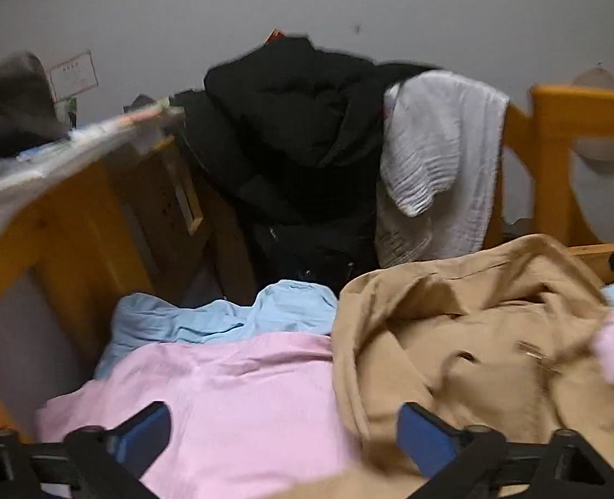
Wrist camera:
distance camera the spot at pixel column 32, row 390 Somewhere near 326 millimetres.
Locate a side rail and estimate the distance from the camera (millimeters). column 22, row 268, 338 millimetres
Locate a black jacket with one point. column 296, row 142
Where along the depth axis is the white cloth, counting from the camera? Looks like 766 millimetres.
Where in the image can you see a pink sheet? column 246, row 395
